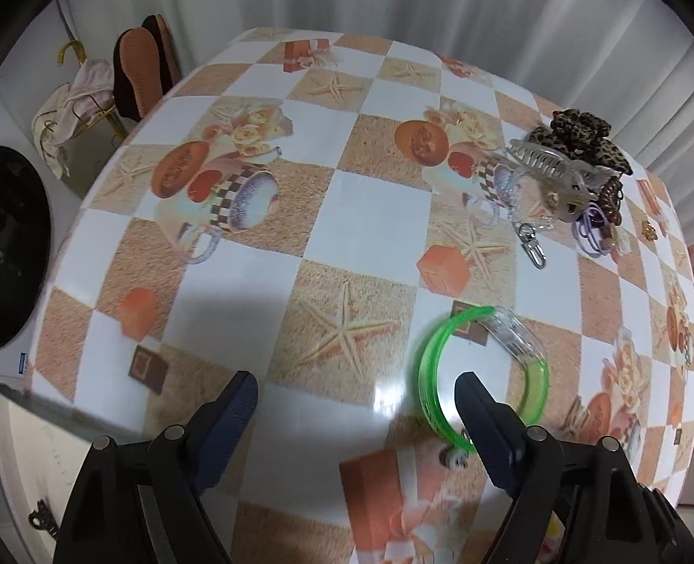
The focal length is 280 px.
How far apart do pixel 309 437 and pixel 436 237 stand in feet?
0.42

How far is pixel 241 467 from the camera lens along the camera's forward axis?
11.1 cm

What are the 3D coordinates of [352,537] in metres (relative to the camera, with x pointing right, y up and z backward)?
(0.002, -0.129, -0.101)

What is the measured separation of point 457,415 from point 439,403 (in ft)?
0.06

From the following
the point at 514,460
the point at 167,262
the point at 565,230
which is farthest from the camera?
the point at 565,230

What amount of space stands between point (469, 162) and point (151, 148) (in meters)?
0.25

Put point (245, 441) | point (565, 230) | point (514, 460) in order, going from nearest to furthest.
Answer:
point (514, 460), point (245, 441), point (565, 230)

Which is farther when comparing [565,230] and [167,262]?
[565,230]

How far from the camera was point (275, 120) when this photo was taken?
7.36 inches

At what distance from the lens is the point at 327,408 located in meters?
0.12

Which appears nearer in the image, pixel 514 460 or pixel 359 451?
pixel 514 460

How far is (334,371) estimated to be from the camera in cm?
13.2

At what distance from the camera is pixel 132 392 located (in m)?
0.12

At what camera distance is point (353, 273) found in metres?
0.15

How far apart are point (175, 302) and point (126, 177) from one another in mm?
125

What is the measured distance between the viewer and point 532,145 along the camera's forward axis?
0.17 metres

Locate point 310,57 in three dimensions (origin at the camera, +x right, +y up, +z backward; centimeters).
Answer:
(-4.0, 23.6, -22.8)

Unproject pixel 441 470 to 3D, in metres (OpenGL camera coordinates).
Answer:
(0.048, -0.095, -0.116)

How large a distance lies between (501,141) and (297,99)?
0.18 metres

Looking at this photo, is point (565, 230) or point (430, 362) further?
point (565, 230)

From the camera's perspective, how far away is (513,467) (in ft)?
0.19

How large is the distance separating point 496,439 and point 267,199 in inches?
6.45

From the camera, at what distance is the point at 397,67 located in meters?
0.23
